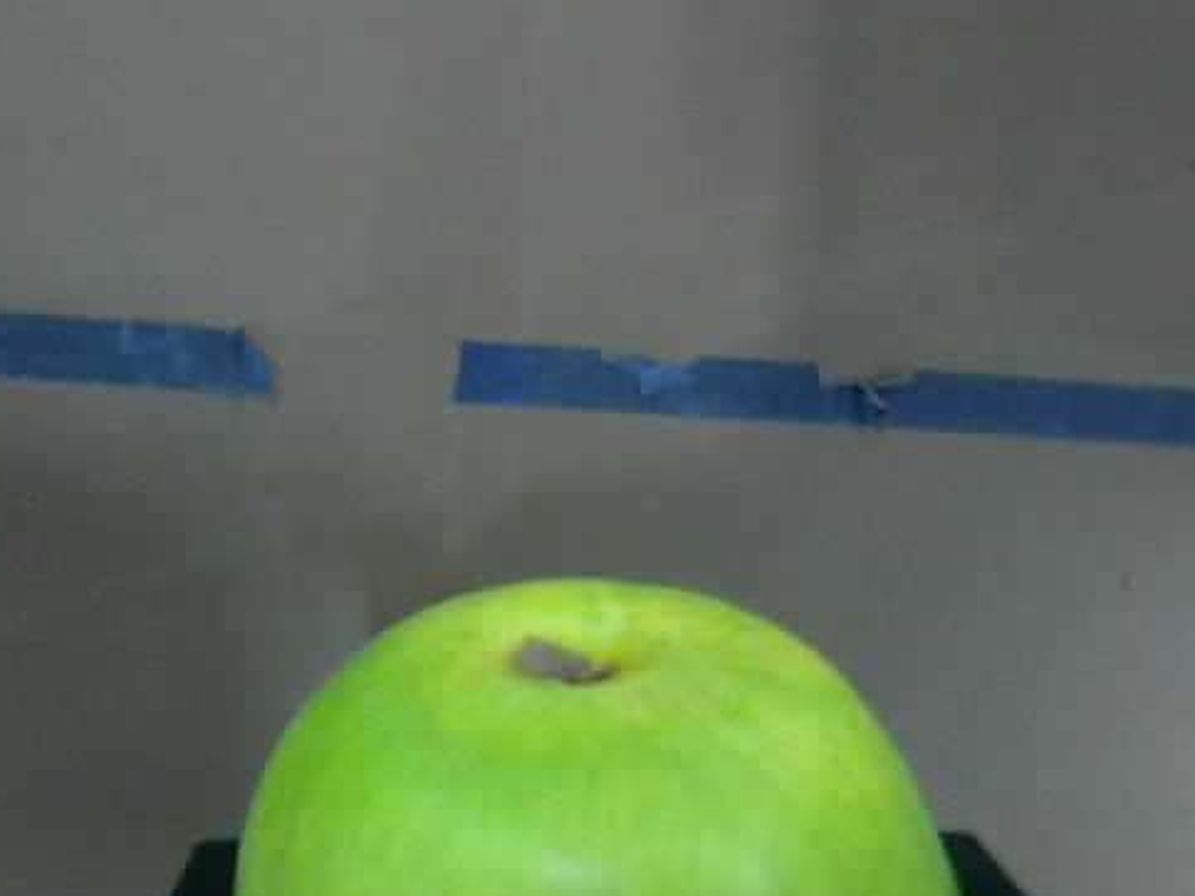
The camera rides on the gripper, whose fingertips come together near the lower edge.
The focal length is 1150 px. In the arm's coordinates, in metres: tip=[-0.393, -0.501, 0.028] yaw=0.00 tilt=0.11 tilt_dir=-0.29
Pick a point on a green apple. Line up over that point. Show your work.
Green apple: pixel (585, 813)
Going straight down, the gripper lands at: (578, 869)
Gap right in the image: about -0.004 m
Gap up in the image: about 0.021 m
Image right, in the arm's axes = (cos(yaw), sin(yaw)) = (cos(0.00), sin(0.00)) = (1.000, 0.000)
Image up, in the arm's axes = (-sin(yaw), cos(yaw)) = (0.000, 1.000)
Move = gap right * image right + gap up * image up = -0.004 * (1.000, 0.000) + 0.021 * (0.000, 1.000) = (-0.004, 0.021) m
New position = tip + move = (-0.393, -0.501) + (-0.004, 0.021) = (-0.397, -0.480) m
Length of the move = sqrt((-0.004)^2 + 0.021^2) = 0.021 m
Already lined up (within 0.02 m)? 0.021 >= 0.02, so no
